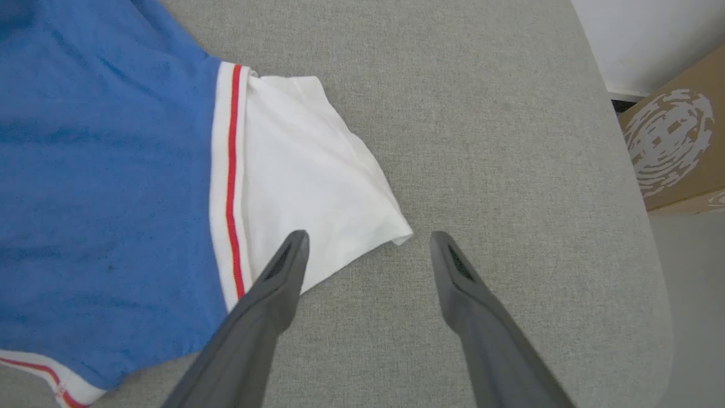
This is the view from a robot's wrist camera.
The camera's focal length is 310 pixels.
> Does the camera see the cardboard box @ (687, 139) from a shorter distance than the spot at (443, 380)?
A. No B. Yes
A.
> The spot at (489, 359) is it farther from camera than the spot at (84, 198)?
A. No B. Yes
A.
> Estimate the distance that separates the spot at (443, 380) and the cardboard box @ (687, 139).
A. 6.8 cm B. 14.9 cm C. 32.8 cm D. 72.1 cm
D.
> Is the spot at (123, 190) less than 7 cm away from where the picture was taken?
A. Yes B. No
B.
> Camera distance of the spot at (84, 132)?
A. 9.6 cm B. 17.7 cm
B.
